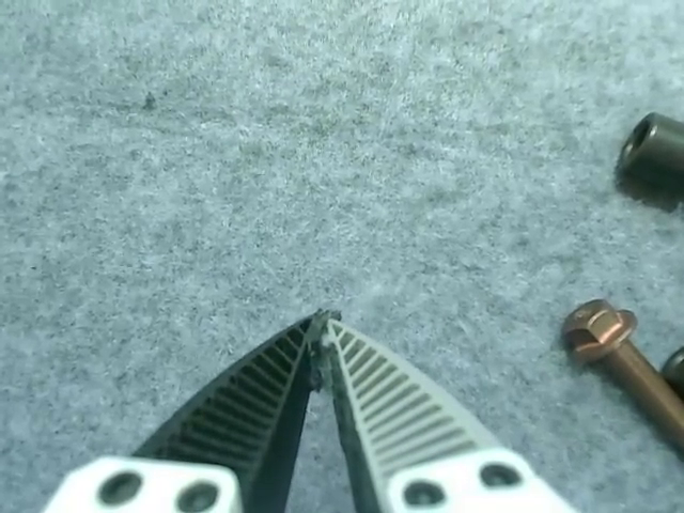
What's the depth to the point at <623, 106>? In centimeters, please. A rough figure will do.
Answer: 15 cm.
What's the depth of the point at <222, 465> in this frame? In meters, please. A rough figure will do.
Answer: 0.08 m.
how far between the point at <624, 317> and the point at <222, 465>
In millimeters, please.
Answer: 114 mm.
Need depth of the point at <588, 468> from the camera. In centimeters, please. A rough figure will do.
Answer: 14 cm.
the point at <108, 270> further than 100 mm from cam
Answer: Yes.
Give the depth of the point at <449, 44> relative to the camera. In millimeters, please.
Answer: 156 mm.
